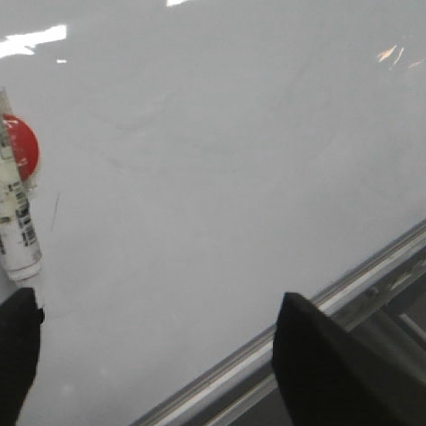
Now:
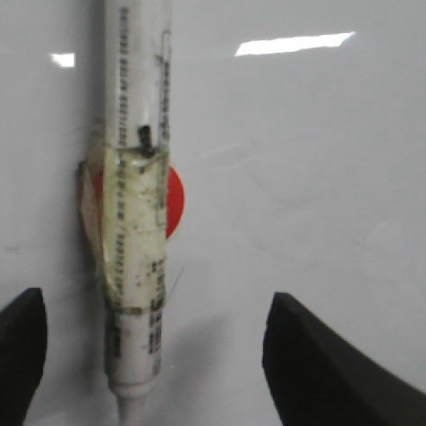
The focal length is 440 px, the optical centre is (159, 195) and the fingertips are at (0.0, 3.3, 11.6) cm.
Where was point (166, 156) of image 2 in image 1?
out of view
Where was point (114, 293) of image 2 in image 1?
out of view
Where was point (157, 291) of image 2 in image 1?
[19, 203]
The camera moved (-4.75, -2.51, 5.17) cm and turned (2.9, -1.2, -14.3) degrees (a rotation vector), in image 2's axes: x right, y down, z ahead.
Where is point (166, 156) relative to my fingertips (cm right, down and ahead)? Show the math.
In image 1: out of view, so can't triangulate
Estimated depth ~ 10.5 cm
Right of the camera = (x - centre x) * depth / focal length = (166 - 159) * 10.5 / 440 = 0.2 cm
Down from the camera = (y - centre y) * depth / focal length = (156 - 195) * 10.5 / 440 = -0.9 cm
From the fingertips = (right, down, depth) - fingertips = (0.2, -0.9, 10.5) - (0.0, 3.3, 11.6) = (0.2, -4.2, -1.1) cm
Between the fingers? no
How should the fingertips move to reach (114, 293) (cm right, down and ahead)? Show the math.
In image 1: out of view, so can't triangulate
Estimated depth ~ 10.8 cm
Right of the camera = (x - centre x) * depth / focal length = (114 - 159) * 10.8 / 440 = -1.1 cm
Down from the camera = (y - centre y) * depth / focal length = (293 - 195) * 10.8 / 440 = 2.4 cm
From the fingertips = (right, down, depth) - fingertips = (-1.1, 2.4, 10.8) - (0.0, 3.3, 11.6) = (-1.1, -0.9, -0.8) cm
Between the fingers? maybe
